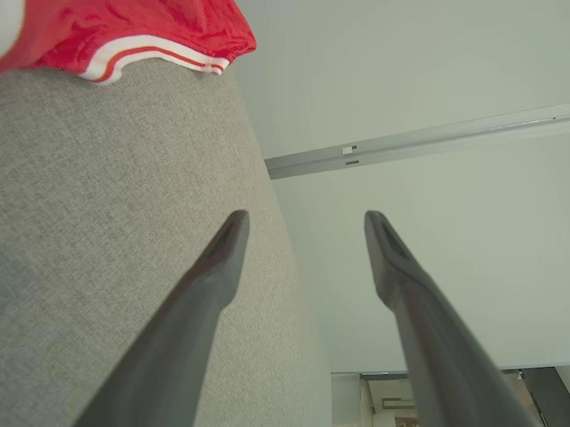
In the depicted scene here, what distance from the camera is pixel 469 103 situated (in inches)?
24.50

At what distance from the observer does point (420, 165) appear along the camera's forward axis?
0.73m

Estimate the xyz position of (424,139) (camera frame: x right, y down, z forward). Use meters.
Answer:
(0.339, -0.181, 0.686)

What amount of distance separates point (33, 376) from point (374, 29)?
2.286 ft

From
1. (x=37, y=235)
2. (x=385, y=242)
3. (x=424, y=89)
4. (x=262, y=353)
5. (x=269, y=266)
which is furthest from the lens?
(x=424, y=89)

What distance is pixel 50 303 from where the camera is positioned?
5.18 inches

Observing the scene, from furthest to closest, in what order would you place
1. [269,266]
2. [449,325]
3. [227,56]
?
[269,266] > [227,56] > [449,325]

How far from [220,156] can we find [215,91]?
73 mm

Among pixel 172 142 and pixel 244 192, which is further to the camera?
pixel 244 192

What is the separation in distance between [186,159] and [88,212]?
0.10 meters

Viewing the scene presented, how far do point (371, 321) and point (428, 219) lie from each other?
47.9cm

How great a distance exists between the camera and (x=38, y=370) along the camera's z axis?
0.12m

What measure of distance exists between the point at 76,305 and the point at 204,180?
138mm

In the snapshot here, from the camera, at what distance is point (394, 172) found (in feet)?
2.48

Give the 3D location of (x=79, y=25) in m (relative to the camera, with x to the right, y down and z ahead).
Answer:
(-0.104, -0.095, 0.143)

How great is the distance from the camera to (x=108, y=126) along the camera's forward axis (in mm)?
168

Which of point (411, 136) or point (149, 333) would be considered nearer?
point (149, 333)

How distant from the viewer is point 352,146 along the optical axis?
2.379ft

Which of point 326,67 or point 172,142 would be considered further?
point 326,67

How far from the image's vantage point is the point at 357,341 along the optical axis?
3.814ft

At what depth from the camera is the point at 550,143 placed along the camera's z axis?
25.58 inches

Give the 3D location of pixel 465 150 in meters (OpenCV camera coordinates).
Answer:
(0.448, -0.157, 0.694)

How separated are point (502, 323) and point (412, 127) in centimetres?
82.0
